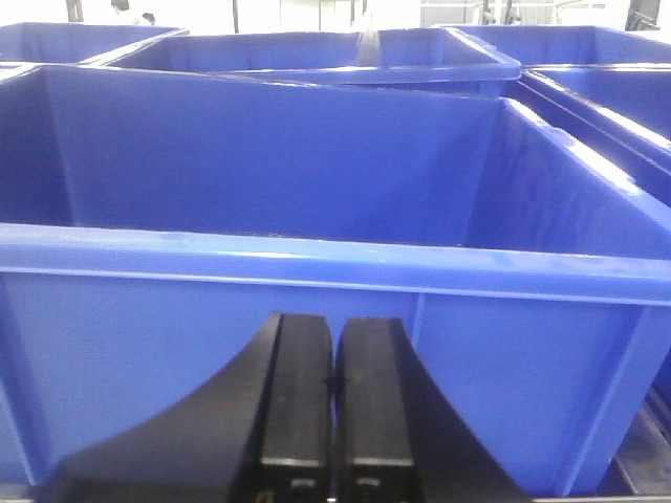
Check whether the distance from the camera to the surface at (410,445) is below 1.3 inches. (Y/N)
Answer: N
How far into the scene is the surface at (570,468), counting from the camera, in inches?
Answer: 11.1 inches
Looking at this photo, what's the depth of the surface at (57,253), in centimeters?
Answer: 21.5 centimeters
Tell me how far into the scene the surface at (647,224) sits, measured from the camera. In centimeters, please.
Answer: 27.5 centimeters
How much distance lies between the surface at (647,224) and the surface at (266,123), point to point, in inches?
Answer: 13.8 inches
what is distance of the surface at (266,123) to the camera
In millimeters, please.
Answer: 521 millimeters
